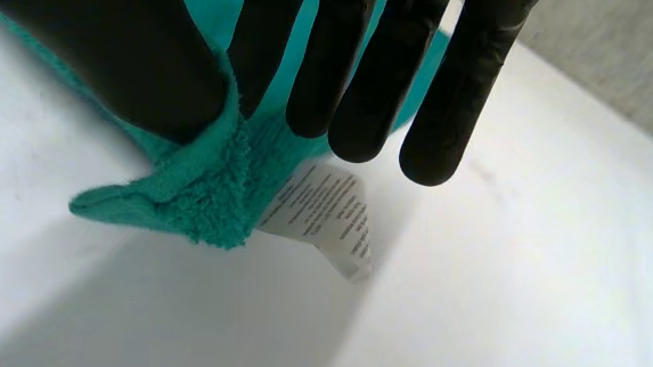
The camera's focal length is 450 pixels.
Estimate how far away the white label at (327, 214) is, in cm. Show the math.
Real size ≈ 4.4 cm
Edge pixels: (282, 189), (370, 238)
Size in pixels = √((370 - 282)² + (238 - 189)²) = 101 px
Depth = focal length × real size / size in pixels = 450 × 4.4 / 101 = 19.6 cm
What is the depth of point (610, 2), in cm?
51.4
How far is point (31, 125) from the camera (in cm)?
15.7
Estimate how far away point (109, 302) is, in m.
0.134
